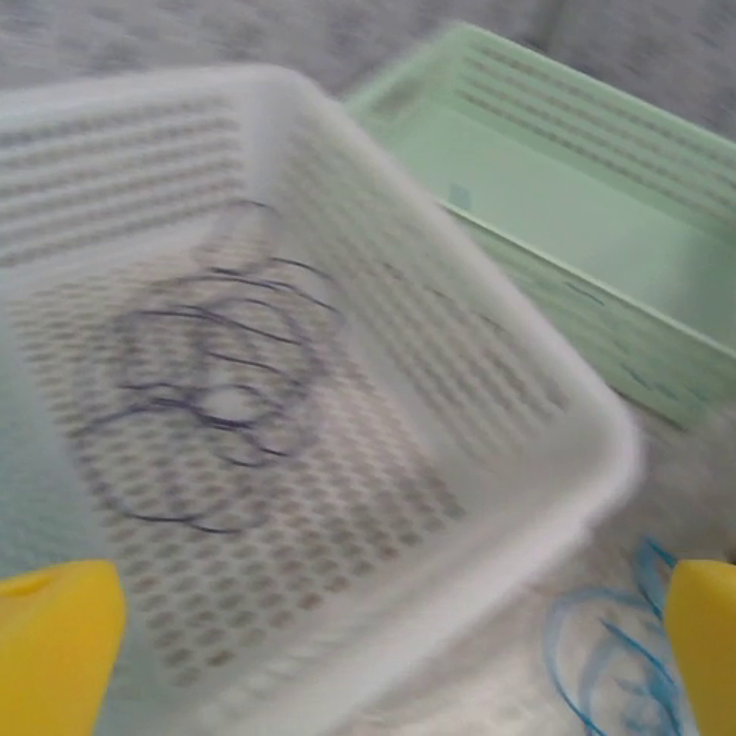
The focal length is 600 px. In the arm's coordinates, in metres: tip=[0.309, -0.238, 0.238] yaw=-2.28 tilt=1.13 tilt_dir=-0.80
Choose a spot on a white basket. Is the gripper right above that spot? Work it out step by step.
White basket: at (500, 506)
Where the gripper would land: (325, 718)
Error right in the picture ≈ 0.097 m
Error up in the picture ≈ 0.117 m
Picture right, in the arm's axes = (cos(yaw), sin(yaw)) = (cos(-2.28), sin(-2.28)) = (-0.651, -0.759)
Picture up, in the arm's axes = (-sin(yaw), cos(yaw)) = (0.759, -0.651)
Move = error right × picture right + error up × picture up = 0.097 × (-0.651, -0.759) + 0.117 × (0.759, -0.651) = (0.026, -0.150) m
Target = tip + move = (0.309, -0.238) + (0.026, -0.150) = (0.335, -0.388) m
Distance to move = √(0.026² + (-0.150)²) = 0.152 m
Lined up (within 0.02 m)? 0.152 ≥ 0.02, so no
